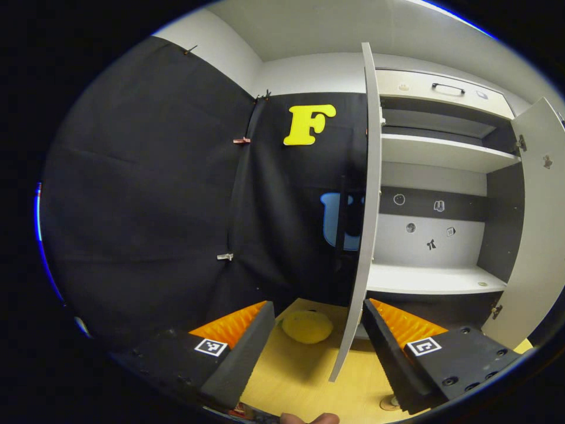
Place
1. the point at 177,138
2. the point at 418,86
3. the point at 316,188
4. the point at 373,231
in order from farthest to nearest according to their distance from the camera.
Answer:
the point at 316,188
the point at 177,138
the point at 418,86
the point at 373,231

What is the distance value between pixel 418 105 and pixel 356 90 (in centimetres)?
65.7

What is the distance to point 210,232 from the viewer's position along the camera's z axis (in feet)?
2.938

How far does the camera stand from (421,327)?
68 millimetres

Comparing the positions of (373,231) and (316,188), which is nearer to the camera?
(373,231)

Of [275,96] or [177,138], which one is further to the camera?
[275,96]

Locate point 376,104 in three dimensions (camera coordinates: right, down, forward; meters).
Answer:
(0.117, -0.166, 0.189)

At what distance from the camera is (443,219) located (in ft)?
1.715

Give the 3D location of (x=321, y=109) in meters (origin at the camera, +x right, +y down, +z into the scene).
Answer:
(0.197, -0.691, 0.943)

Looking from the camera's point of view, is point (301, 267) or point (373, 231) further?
point (301, 267)

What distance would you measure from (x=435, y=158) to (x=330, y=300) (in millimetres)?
957

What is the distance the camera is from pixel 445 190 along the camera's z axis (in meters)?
0.516

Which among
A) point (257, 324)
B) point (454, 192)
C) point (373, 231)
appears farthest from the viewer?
point (454, 192)

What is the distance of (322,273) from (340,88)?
1275 mm

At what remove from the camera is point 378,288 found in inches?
16.00

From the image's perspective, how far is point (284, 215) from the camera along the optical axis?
3.352 ft

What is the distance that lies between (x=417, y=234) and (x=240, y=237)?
0.885 meters

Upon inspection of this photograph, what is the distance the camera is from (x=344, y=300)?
0.904 m

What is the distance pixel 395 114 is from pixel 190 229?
3.228 ft

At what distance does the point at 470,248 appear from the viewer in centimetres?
45.5

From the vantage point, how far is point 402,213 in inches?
23.85

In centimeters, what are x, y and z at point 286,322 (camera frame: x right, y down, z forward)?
(-0.5, 50.5, 64.4)

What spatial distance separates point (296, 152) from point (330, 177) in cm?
25.0
